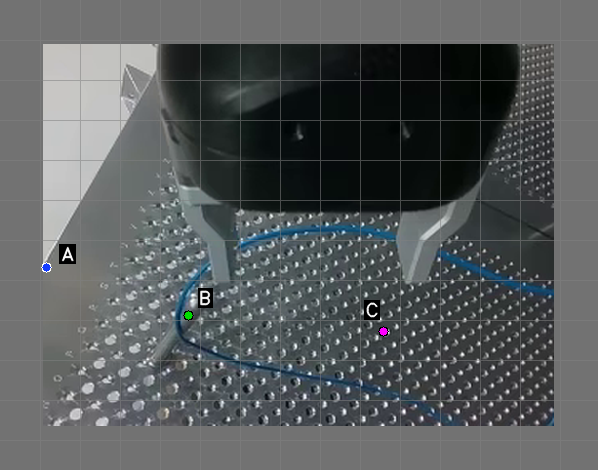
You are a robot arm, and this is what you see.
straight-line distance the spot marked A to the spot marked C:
31.5 centimeters
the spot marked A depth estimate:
38.6 centimeters
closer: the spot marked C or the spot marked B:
The spot marked B
